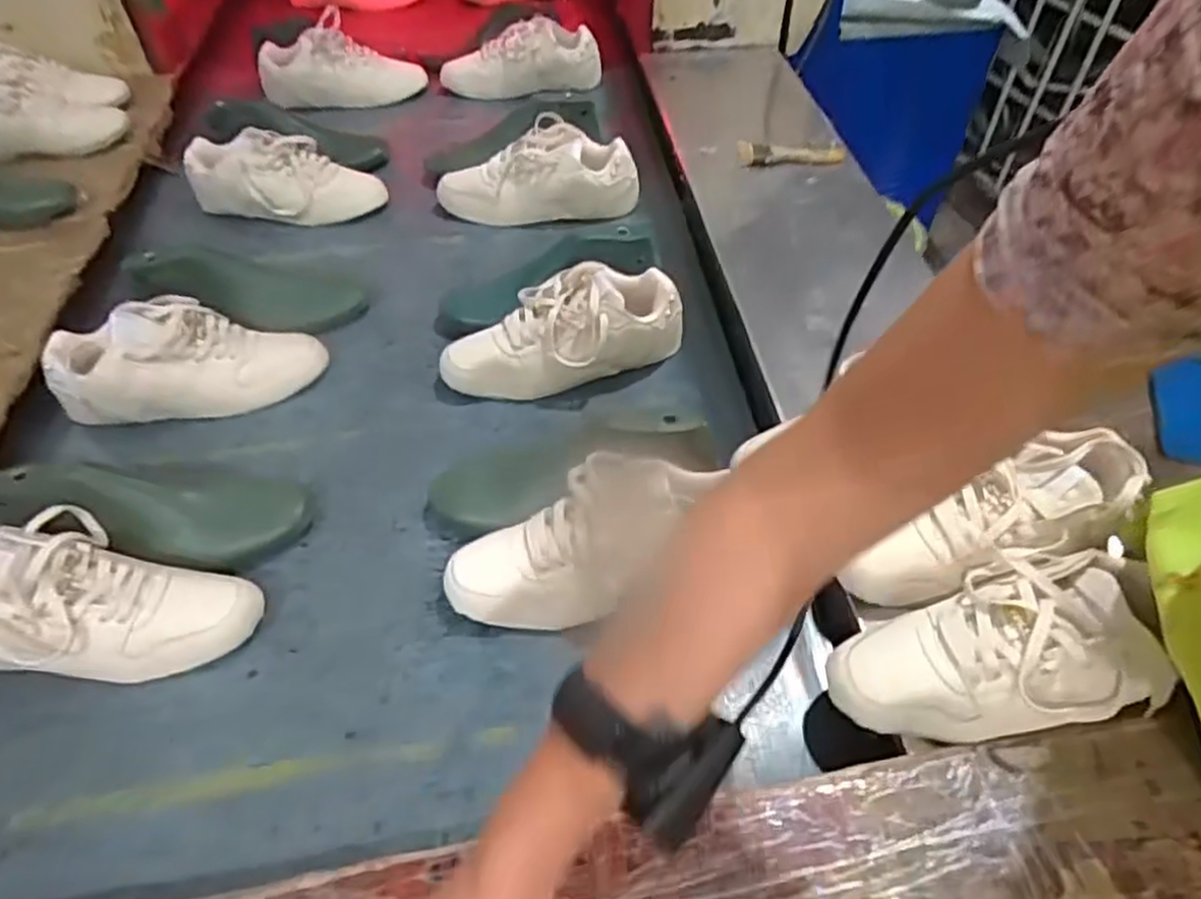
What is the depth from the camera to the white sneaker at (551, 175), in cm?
96.7
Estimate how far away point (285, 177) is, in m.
0.936
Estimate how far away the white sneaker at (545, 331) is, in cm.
78.2
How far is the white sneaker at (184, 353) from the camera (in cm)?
75.9
